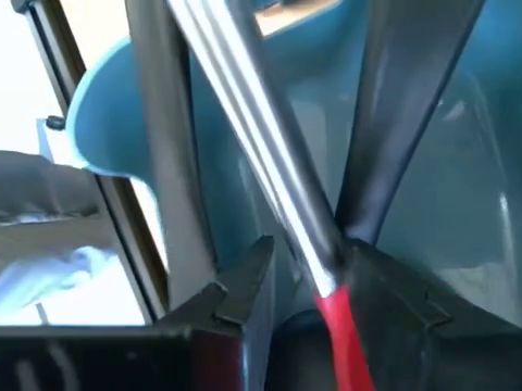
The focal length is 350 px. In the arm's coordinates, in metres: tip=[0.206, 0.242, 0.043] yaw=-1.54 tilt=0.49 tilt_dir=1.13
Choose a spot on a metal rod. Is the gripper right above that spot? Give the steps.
Metal rod: at (218, 22)
Spot straight below the gripper: (313, 252)
Gap right in the image ≈ -0.012 m
Gap up in the image ≈ 0.060 m
Image right, in the arm's axes = (cos(yaw), sin(yaw)) = (cos(-1.54), sin(-1.54)) = (0.031, -1.000)
Image up, in the arm's axes = (-sin(yaw), cos(yaw)) = (1.000, 0.031)
Move = gap right · image right + gap up · image up = -0.012 · (0.031, -1.000) + 0.060 · (1.000, 0.031) = (0.060, 0.014) m
Target = tip + move = (0.206, 0.242) + (0.060, 0.014) = (0.266, 0.256) m
Length of the move = √(0.060² + 0.014²) = 0.062 m
Lined up (within 0.02 m)? 0.062 ≥ 0.02, so no
